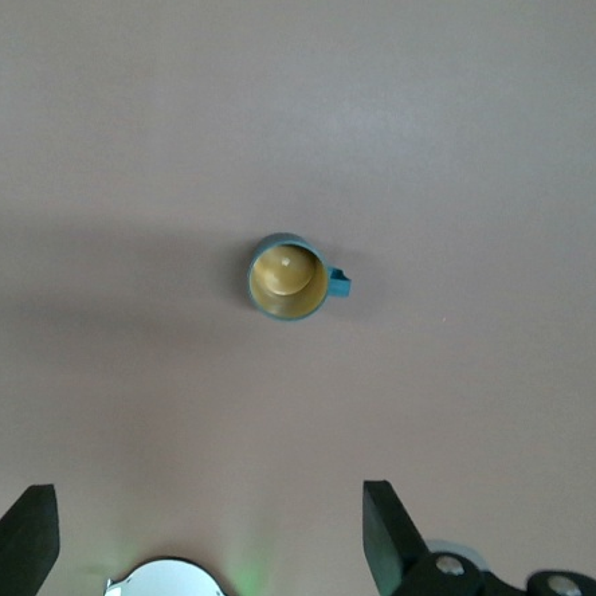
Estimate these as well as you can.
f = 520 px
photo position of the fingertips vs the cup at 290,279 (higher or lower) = lower
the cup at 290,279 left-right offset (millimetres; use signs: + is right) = 67
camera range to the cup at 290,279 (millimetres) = 591
